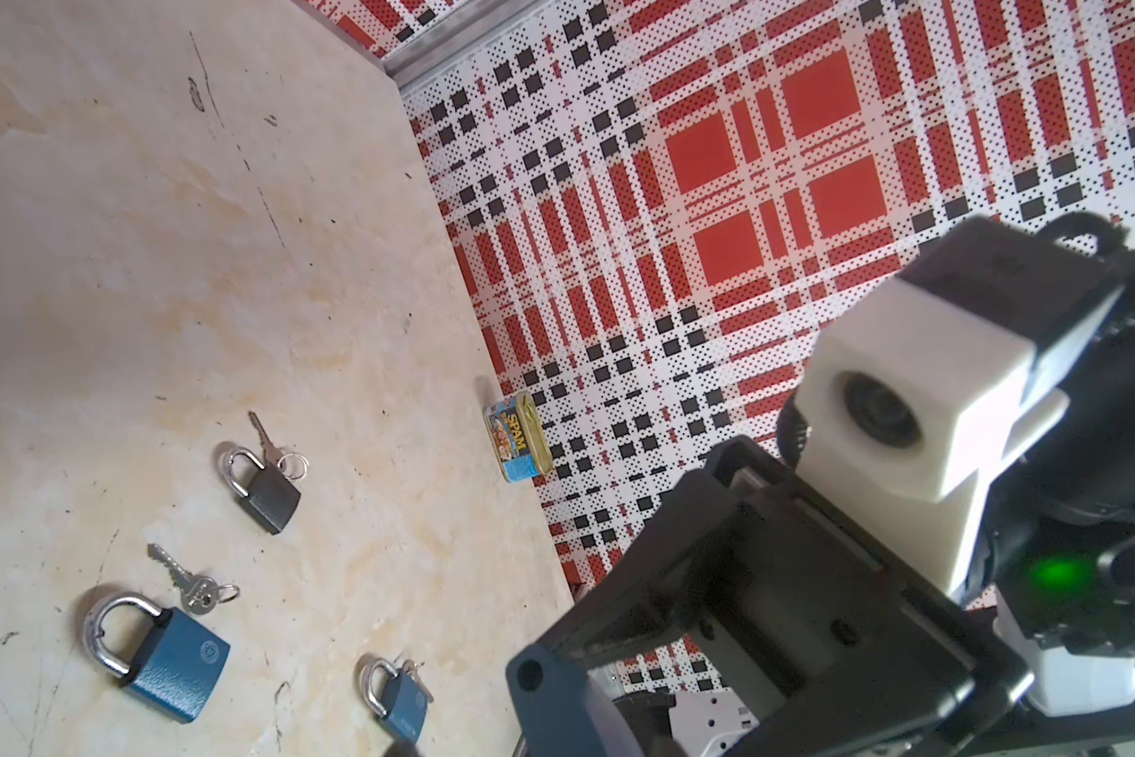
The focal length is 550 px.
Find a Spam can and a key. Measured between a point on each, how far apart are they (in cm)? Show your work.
Spam can: at (509, 416), depth ≈ 66.8 cm
Key: at (200, 589), depth ≈ 28.2 cm
Offset in the image plane ≈ 18.1 cm
Depth offset = 66.8 - 28.2 = 38.6 cm
Straight-line distance = sqrt(offset in the image plane^2 + depth offset^2) = sqrt(18.1^2 + 38.6^2) = 42.6 cm
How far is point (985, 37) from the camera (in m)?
0.592
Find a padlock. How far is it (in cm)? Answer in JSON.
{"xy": [178, 660], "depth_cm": 25.1}
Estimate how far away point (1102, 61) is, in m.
0.571
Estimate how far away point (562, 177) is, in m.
0.739
